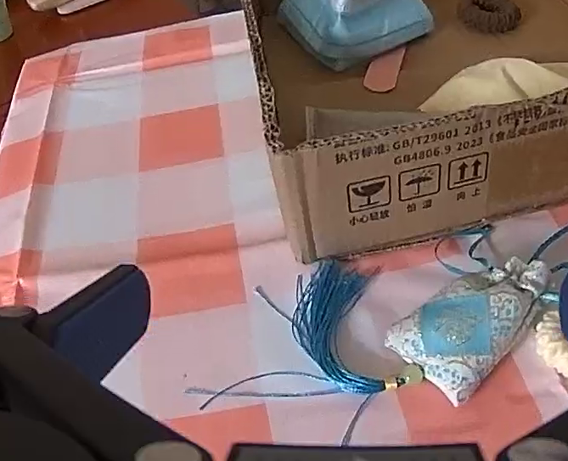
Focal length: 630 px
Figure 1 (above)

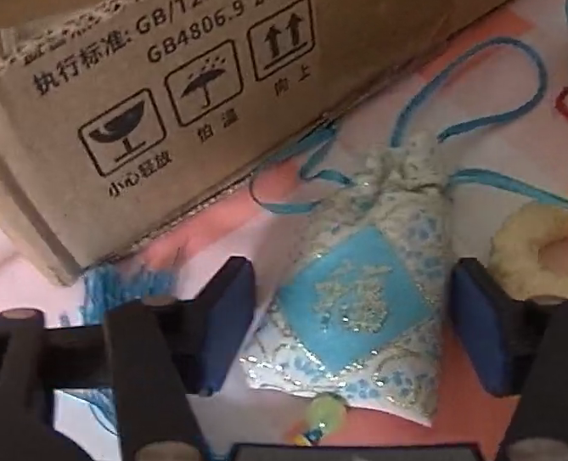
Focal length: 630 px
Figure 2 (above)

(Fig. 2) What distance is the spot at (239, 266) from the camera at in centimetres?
Roughly 14.2 centimeters

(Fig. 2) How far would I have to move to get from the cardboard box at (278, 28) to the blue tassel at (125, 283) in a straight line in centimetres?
Roughly 8.2 centimeters

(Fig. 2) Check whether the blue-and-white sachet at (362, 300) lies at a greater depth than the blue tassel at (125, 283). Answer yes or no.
No

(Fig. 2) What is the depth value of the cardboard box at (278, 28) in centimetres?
Roughly 15.6 centimeters

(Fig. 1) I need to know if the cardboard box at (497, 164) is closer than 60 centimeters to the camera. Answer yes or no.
Yes

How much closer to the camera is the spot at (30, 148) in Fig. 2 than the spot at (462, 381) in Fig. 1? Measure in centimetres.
11.9 centimeters

